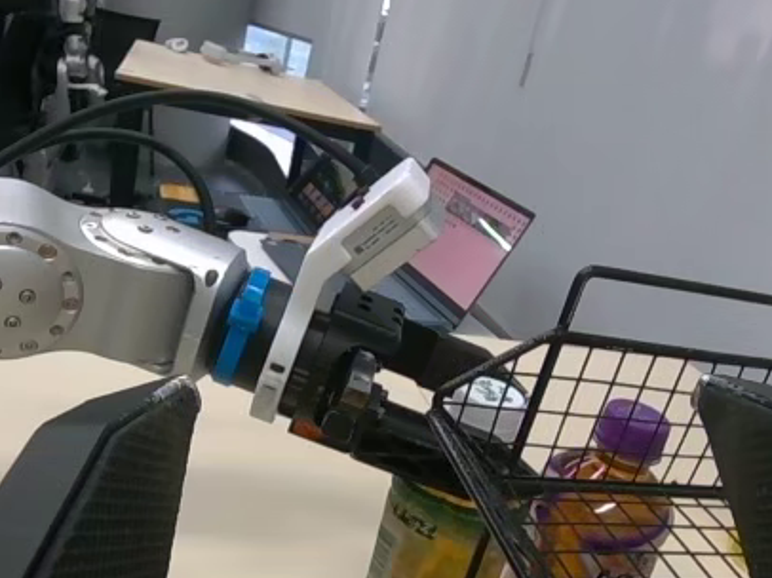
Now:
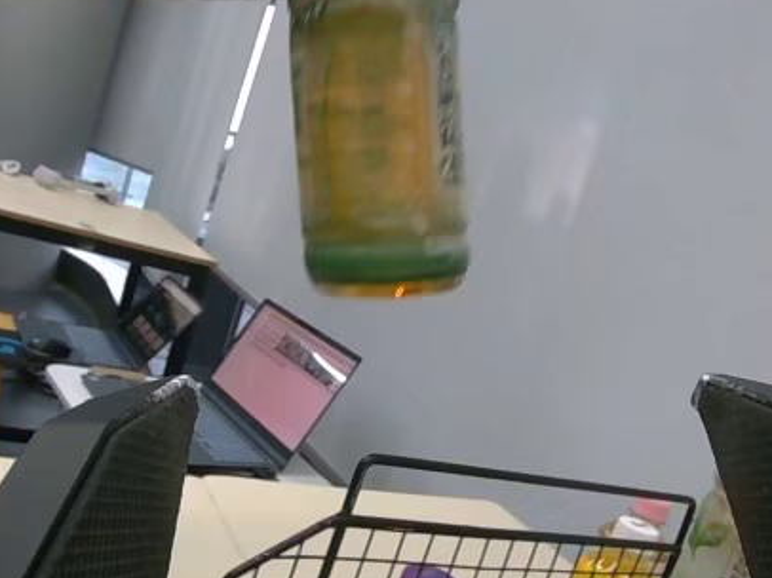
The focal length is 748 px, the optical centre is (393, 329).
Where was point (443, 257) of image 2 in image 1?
moved
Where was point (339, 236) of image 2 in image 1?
moved
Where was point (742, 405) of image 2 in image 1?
on the gripper
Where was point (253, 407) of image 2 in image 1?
[425, 268]
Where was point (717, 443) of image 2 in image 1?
on the gripper
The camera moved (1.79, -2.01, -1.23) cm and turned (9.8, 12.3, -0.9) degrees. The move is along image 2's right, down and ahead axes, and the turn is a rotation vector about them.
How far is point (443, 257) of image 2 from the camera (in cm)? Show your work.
Match in image 1: it moved, so can't triangulate
Depth by eye ~ 23.9 cm
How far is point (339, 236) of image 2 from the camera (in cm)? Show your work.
Match in image 1: it moved, so can't triangulate
Depth by eye ~ 24.0 cm
